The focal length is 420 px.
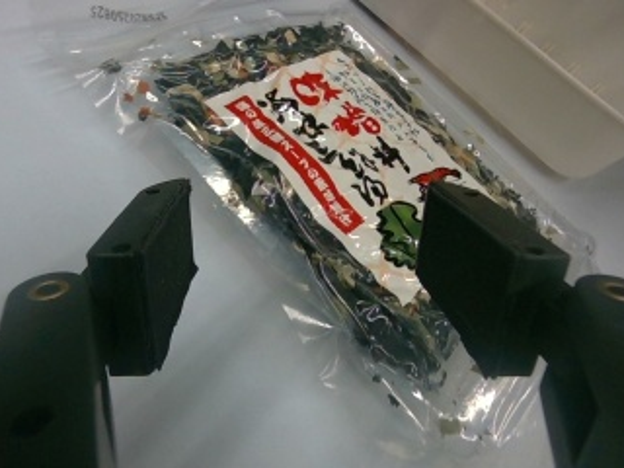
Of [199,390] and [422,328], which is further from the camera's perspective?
[422,328]

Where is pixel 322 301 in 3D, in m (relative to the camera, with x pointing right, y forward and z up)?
(0.003, 0.151, -0.024)

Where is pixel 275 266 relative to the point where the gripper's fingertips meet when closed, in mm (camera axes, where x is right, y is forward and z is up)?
(-11, 61, -17)

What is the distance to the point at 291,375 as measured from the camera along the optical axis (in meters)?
0.149

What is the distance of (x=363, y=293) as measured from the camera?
15.7cm

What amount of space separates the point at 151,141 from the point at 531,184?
0.741 feet

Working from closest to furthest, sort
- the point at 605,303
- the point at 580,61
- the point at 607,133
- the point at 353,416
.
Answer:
the point at 605,303, the point at 353,416, the point at 607,133, the point at 580,61

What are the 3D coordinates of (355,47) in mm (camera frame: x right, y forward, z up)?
(25, 253, 110)

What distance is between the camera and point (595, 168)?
0.888ft

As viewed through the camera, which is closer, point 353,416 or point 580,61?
point 353,416

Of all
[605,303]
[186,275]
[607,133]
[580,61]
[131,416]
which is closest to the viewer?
[605,303]

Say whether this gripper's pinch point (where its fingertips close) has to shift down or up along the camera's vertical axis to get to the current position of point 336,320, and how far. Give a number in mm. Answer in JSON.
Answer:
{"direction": "down", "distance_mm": 35}

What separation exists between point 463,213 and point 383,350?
70 mm

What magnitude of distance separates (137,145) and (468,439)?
173 mm

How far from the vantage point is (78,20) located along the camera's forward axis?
192 millimetres

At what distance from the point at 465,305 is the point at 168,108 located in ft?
0.457

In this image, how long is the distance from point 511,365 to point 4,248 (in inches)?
5.87

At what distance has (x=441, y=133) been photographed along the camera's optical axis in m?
0.240

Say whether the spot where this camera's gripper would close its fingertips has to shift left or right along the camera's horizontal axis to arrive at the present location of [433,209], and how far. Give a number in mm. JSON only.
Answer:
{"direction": "right", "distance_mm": 33}

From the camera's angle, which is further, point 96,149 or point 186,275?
point 96,149

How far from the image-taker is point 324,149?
0.190 m

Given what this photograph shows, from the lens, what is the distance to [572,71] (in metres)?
0.350

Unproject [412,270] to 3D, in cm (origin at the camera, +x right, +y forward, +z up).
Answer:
(4.0, 17.3, -1.4)

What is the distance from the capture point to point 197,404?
132mm

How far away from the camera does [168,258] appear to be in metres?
0.088

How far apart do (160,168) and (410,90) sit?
6.10 inches

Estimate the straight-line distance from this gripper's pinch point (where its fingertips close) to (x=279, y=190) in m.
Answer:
0.061
